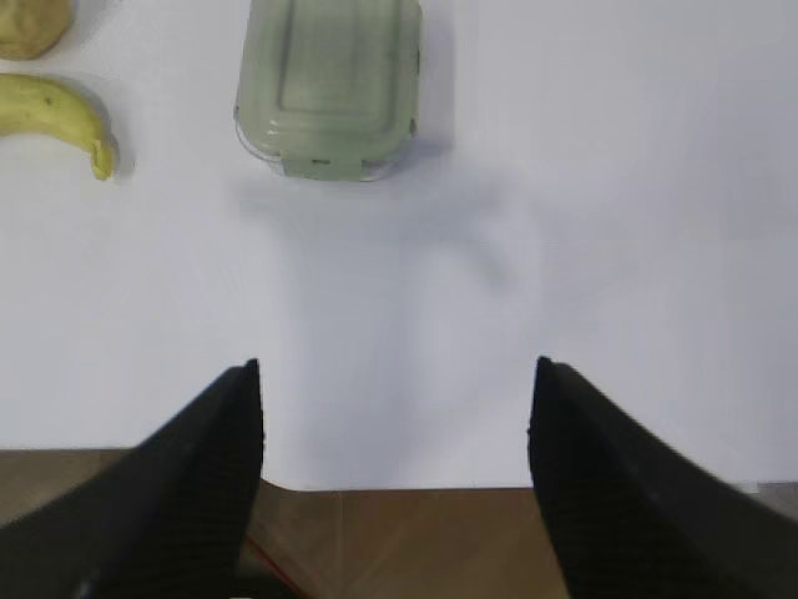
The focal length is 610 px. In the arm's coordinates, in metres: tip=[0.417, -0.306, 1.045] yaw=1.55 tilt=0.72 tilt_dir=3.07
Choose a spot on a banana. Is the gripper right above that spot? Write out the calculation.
Banana: at (38, 105)
Where the gripper would land: (371, 439)
Error right in the picture ≈ -0.203 m
Error up in the picture ≈ 0.200 m
Picture right, in the arm's axes = (cos(yaw), sin(yaw)) = (cos(1.55), sin(1.55)) = (0.021, 1.000)
Picture up, in the arm's axes = (-sin(yaw), cos(yaw)) = (-1.000, 0.021)
Move = error right * picture right + error up * picture up = -0.203 * (0.021, 1.000) + 0.200 * (-1.000, 0.021) = (-0.204, -0.199) m
Goal = tip + move = (0.417, -0.306) + (-0.204, -0.199) = (0.213, -0.505) m
Distance to move = sqrt((-0.204)^2 + (-0.199)^2) = 0.285 m
Lined up (within 0.02 m)? 0.285 >= 0.02, so no
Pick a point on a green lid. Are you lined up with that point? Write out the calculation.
Green lid: at (328, 90)
Where the gripper would land: (371, 439)
Error right in the picture ≈ -0.026 m
Error up in the picture ≈ 0.193 m
Picture right, in the arm's axes = (cos(yaw), sin(yaw)) = (cos(1.55), sin(1.55)) = (0.021, 1.000)
Picture up, in the arm's axes = (-sin(yaw), cos(yaw)) = (-1.000, 0.021)
Move = error right * picture right + error up * picture up = -0.026 * (0.021, 1.000) + 0.193 * (-1.000, 0.021) = (-0.194, -0.022) m
Goal = tip + move = (0.417, -0.306) + (-0.194, -0.022) = (0.223, -0.328) m
Distance to move = sqrt((-0.194)^2 + (-0.022)^2) = 0.195 m
Lined up (within 0.02 m)? 0.195 >= 0.02, so no
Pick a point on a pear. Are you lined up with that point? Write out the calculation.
Pear: at (34, 25)
Where the gripper would land: (371, 439)
Error right in the picture ≈ -0.217 m
Error up in the picture ≈ 0.261 m
Picture right, in the arm's axes = (cos(yaw), sin(yaw)) = (cos(1.55), sin(1.55)) = (0.021, 1.000)
Picture up, in the arm's axes = (-sin(yaw), cos(yaw)) = (-1.000, 0.021)
Move = error right * picture right + error up * picture up = -0.217 * (0.021, 1.000) + 0.261 * (-1.000, 0.021) = (-0.266, -0.212) m
Goal = tip + move = (0.417, -0.306) + (-0.266, -0.212) = (0.151, -0.518) m
Distance to move = sqrt((-0.266)^2 + (-0.212)^2) = 0.340 m
Lined up (within 0.02 m)? 0.340 >= 0.02, so no
